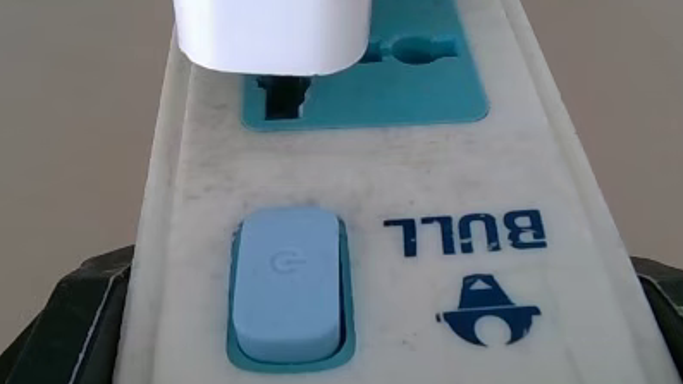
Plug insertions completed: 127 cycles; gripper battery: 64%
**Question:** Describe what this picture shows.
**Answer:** A close-up of a white power strip with a blue switch, printed dark blue branding and a teal socket area partly covered by a white object, on a plain brownish surface.

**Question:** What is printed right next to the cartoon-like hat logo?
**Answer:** The word BULL

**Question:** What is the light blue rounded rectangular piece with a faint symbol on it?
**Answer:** It is the power switch of the power strip.

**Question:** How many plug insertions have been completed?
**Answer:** 127 cycles

